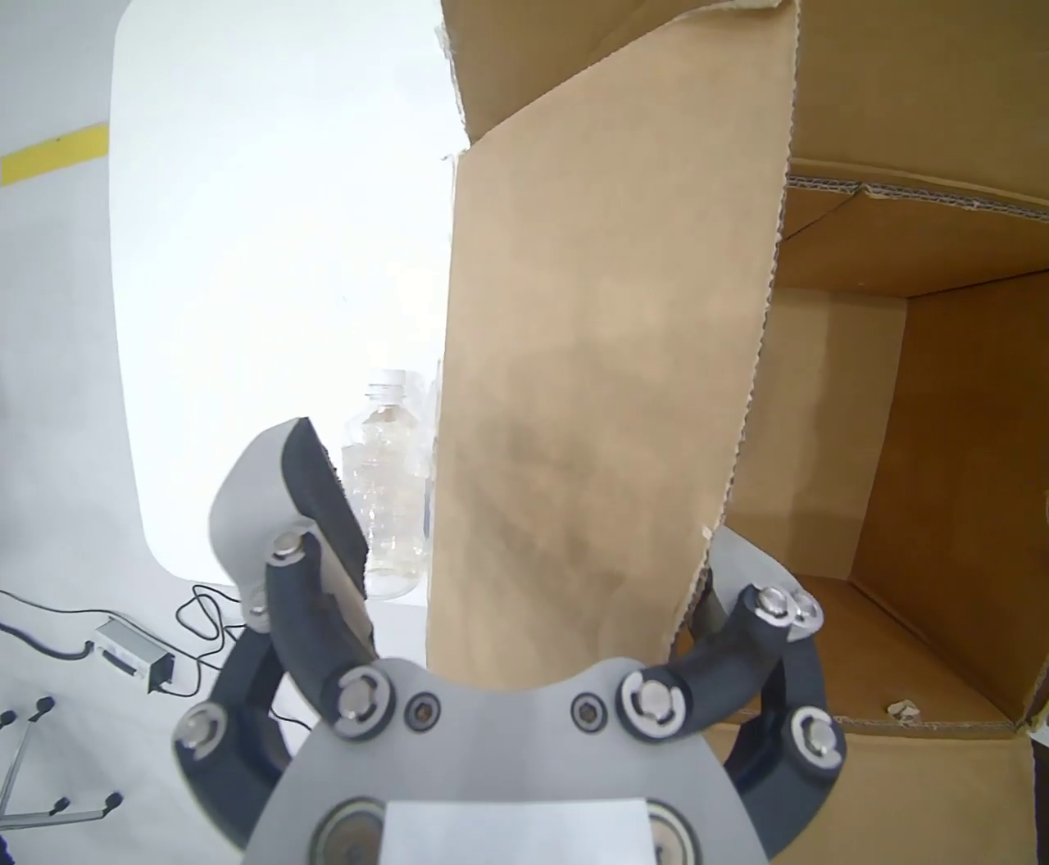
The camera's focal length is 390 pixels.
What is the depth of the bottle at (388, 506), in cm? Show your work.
Real size ≈ 19.8 cm
Edges: (370, 383), (401, 595)
Size in the image = √((401 - 370)² + (595 - 383)²) = 214 px
Distance = focal length × real size / size in the image = 390 × 19.8 / 214 = 36.1 cm
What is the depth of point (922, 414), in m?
0.254
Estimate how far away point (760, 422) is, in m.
0.302
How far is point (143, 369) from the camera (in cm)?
36.8
